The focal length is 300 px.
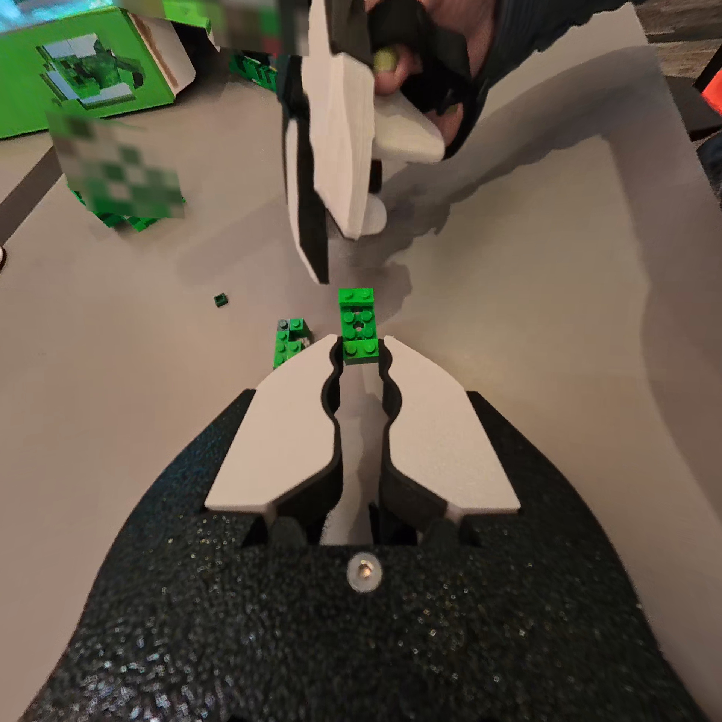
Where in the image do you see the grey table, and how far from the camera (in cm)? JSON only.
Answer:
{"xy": [527, 312], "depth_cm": 18.4}

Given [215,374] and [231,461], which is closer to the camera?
[231,461]

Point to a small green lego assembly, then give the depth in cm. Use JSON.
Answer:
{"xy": [358, 332], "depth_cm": 14.0}

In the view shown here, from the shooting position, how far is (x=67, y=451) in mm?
184

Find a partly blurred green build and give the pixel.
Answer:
(122, 188)

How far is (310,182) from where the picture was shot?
0.16 m

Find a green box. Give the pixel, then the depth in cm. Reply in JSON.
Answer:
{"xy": [86, 70], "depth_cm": 31.1}

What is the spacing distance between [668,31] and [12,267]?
8.573 ft

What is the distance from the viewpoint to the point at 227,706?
37 millimetres

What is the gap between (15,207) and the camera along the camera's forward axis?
301 millimetres

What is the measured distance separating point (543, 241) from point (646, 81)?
205 mm

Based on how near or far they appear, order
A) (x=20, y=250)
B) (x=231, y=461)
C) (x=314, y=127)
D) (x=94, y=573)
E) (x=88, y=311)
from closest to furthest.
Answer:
(x=231, y=461)
(x=314, y=127)
(x=94, y=573)
(x=88, y=311)
(x=20, y=250)

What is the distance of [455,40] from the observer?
0.13 m

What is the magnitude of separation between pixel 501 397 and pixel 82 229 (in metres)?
0.37

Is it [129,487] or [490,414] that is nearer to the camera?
[490,414]

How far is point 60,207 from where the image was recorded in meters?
0.29

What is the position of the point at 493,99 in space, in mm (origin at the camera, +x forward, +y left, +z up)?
(276, -120, 238)

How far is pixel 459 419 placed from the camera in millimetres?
85

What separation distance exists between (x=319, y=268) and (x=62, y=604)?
0.687ft

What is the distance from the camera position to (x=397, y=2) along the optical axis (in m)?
0.11

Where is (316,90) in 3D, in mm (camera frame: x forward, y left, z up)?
(113, 16, 101)
